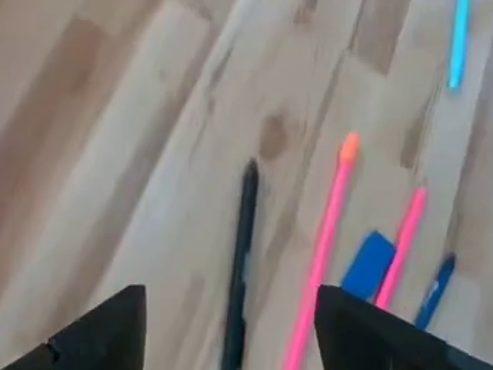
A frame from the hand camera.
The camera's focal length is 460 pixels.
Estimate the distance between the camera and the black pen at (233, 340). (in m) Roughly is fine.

about 0.28 metres

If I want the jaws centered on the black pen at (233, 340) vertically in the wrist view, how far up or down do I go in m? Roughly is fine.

0.10 metres down

